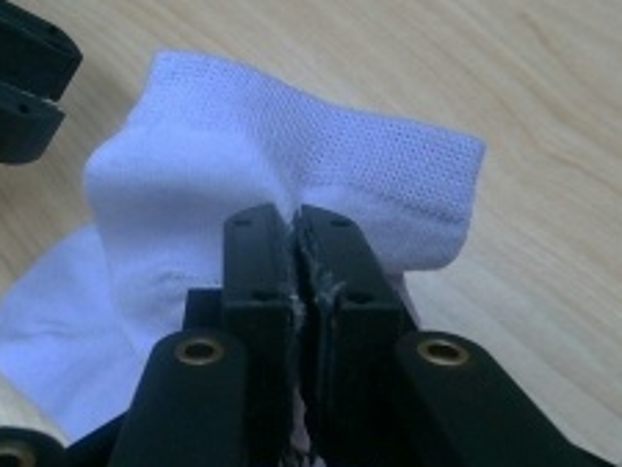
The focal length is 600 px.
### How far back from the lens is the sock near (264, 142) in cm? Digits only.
12.8

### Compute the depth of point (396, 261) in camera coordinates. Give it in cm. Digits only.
13.5

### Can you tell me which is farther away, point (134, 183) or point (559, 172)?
point (559, 172)

